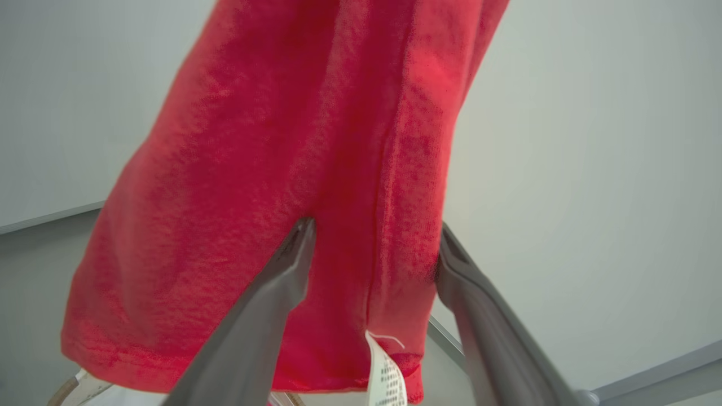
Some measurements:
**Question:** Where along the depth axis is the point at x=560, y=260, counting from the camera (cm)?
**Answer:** The depth is 49.0 cm.

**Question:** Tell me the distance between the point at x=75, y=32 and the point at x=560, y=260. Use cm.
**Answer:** Roughly 82.5 cm.

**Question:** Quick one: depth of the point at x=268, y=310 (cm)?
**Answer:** That's 7.2 cm.

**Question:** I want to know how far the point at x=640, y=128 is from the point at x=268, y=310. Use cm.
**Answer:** They're about 54.3 cm apart.

